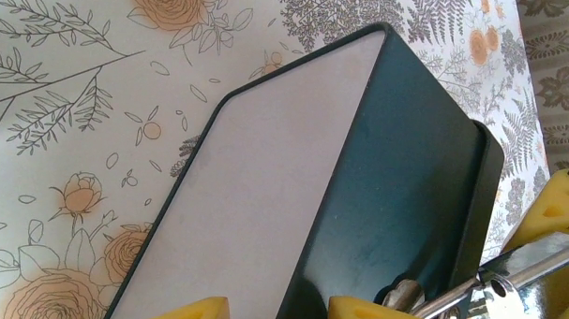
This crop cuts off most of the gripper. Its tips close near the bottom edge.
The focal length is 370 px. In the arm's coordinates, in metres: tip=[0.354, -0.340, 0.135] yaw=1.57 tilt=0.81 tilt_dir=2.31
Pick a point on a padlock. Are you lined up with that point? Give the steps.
Padlock: at (503, 281)
Spot straight below the gripper: (279, 311)
Offset right in the picture ≈ 0.074 m
Offset up in the picture ≈ 0.001 m
Picture right, in the arm's axes = (cos(yaw), sin(yaw)) = (cos(1.57), sin(1.57)) = (0.001, 1.000)
Picture up, in the arm's axes = (-sin(yaw), cos(yaw)) = (-1.000, 0.001)
Move = offset right · picture right + offset up · picture up = 0.074 · (0.001, 1.000) + 0.001 · (-1.000, 0.001) = (-0.001, 0.074) m
New position = tip + move = (0.354, -0.340) + (-0.001, 0.074) = (0.353, -0.266) m
Length of the move = √((-0.001)² + 0.074²) = 0.074 m
Lined up (within 0.02 m)? 0.074 ≥ 0.02, so no
